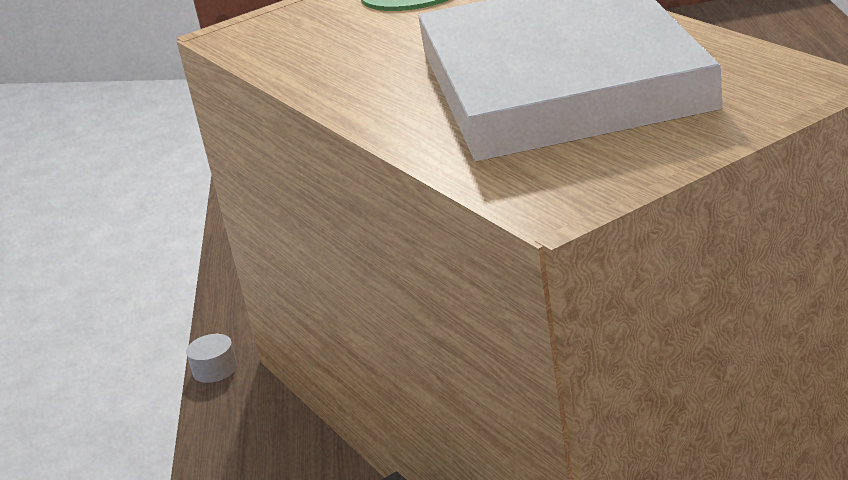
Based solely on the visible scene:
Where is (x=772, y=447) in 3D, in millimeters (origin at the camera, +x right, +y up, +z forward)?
(235, -140, 895)

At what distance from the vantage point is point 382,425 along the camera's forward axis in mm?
1053

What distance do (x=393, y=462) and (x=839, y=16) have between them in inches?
41.47

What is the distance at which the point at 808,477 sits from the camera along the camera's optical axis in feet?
3.054

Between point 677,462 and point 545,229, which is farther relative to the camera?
point 677,462

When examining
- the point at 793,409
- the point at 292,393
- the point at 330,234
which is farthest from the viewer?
the point at 292,393

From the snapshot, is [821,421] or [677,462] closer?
[677,462]

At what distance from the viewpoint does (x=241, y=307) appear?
1374 mm

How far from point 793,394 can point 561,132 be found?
0.793 feet

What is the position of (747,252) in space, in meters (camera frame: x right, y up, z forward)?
(0.198, -0.008, 0.811)

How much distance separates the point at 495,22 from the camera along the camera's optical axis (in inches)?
37.36

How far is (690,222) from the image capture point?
774 mm

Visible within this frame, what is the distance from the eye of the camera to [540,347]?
0.769 m

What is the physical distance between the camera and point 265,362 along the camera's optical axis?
4.151 feet

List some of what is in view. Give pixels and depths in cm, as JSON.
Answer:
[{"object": "cylinder", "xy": [211, 358], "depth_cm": 124.9}]

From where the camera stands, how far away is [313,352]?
1.129 metres

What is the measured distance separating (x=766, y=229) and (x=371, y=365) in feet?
1.119

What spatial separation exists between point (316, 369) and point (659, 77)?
45.0 cm
